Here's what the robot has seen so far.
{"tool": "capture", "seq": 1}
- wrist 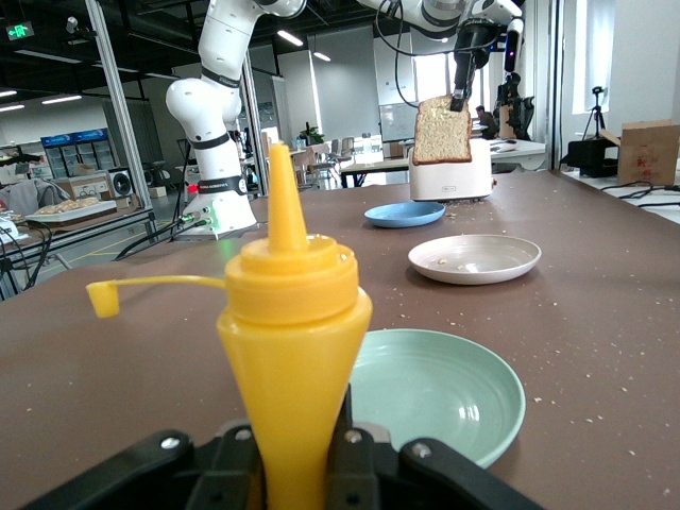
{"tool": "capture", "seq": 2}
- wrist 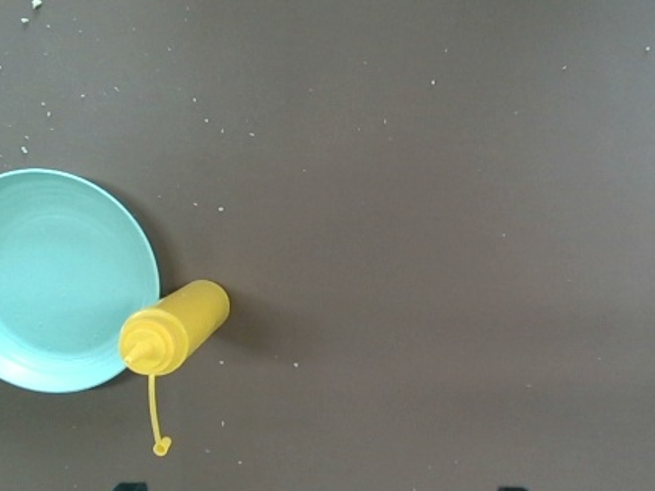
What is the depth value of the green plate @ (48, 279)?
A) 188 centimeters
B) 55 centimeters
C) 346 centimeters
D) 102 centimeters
B

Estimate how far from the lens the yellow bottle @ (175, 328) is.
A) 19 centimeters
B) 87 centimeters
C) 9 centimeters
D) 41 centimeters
D

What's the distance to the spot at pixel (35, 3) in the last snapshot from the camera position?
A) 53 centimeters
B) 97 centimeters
A

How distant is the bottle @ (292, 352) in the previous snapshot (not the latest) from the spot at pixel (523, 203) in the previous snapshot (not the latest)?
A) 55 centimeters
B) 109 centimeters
B

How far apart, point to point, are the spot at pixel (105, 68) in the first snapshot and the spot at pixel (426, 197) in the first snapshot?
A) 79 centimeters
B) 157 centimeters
B

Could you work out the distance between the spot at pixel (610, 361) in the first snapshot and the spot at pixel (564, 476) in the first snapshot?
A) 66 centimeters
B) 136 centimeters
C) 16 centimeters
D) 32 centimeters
C

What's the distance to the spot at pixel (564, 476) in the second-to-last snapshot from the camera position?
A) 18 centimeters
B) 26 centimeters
B

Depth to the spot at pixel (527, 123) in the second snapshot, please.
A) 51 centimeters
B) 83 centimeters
A

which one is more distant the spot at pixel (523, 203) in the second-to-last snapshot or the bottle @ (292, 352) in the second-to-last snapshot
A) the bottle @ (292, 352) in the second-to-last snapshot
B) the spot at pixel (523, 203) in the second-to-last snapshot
B

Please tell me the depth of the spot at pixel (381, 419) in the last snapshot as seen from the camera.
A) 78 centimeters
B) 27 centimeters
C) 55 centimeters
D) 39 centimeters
C

